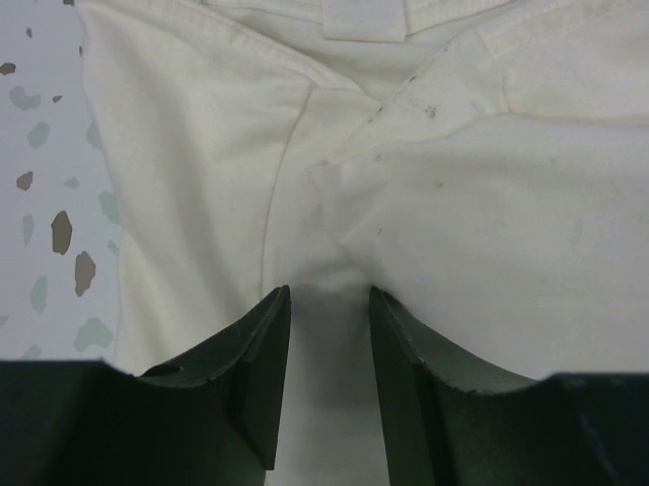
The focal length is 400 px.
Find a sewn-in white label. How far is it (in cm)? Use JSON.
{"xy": [370, 20], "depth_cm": 15.3}
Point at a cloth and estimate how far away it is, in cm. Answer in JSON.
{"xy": [453, 167], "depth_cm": 13.6}
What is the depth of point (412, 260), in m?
0.143
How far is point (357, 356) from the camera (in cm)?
14.8
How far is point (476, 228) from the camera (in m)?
0.137
